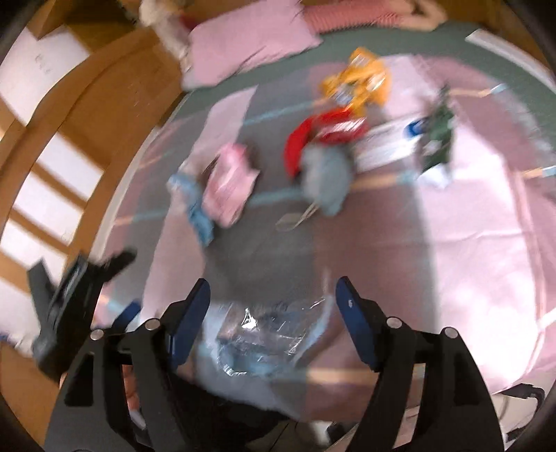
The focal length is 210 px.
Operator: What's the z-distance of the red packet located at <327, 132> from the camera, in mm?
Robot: 237 mm
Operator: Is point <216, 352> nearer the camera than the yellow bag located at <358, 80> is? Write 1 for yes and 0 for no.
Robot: 1
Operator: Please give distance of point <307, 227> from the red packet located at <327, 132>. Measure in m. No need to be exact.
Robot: 0.12 m
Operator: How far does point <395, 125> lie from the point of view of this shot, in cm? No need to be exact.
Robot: 23 cm
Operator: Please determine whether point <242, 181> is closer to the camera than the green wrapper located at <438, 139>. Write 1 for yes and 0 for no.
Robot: 0
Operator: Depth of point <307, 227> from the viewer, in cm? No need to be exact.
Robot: 24 cm
